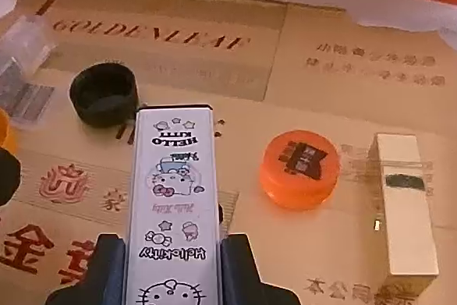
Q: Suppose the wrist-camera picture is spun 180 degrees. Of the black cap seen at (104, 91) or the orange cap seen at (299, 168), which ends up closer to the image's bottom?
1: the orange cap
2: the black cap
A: 2: the black cap
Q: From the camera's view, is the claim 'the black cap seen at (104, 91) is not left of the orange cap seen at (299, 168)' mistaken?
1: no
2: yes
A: 2: yes
